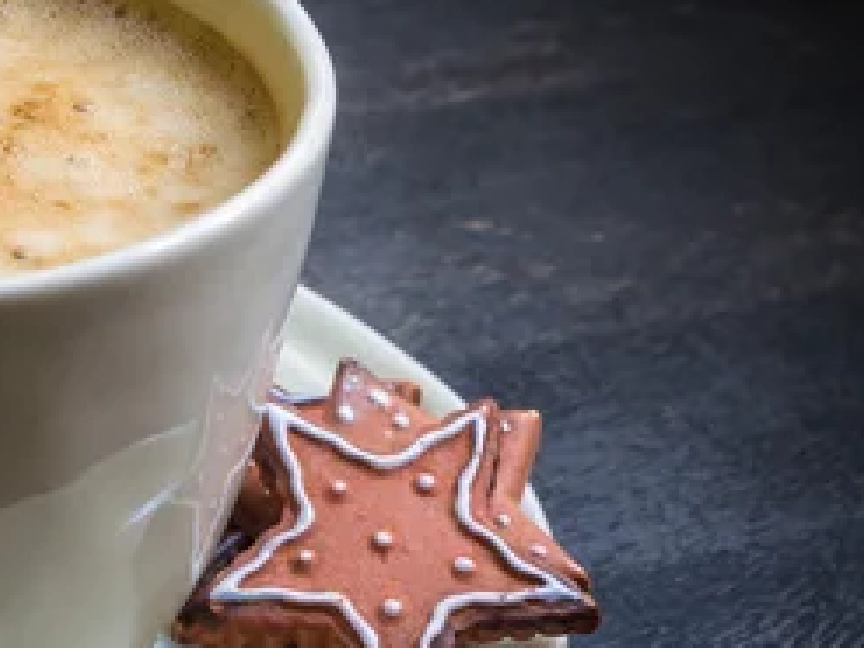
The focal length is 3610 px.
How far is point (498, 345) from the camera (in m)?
0.486
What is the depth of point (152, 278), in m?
0.343
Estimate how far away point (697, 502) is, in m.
0.456
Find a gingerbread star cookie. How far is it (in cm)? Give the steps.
Pixel: (386, 544)
Opposite edges: (215, 558), (550, 537)
Span in pixels = √((550 - 215)² + (558 - 537)²) = 336 px
Real span ≈ 3.7 cm
Distance = focal length · real span / span in pixels = 3610 · 3.7 / 336 = 39.8 cm
